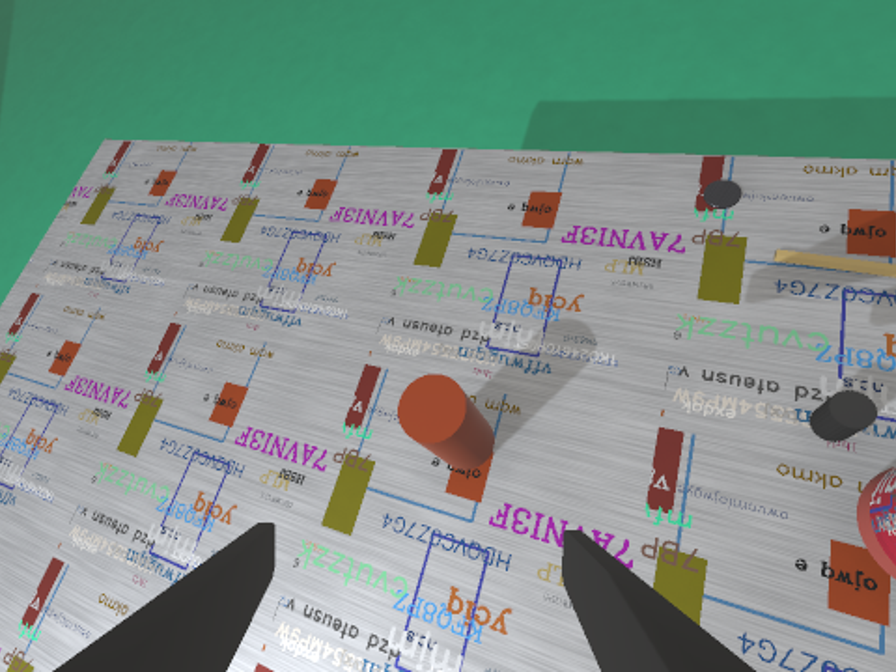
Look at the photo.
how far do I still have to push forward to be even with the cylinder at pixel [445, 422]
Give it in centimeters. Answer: 12.2 cm
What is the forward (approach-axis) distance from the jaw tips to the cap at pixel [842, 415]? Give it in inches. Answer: 4.4 in
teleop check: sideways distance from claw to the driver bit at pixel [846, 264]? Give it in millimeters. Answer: 237 mm right
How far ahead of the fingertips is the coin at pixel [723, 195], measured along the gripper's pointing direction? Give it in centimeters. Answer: 20.3 cm
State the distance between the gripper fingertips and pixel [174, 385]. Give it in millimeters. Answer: 343 mm
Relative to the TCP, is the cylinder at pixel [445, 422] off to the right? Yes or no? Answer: yes
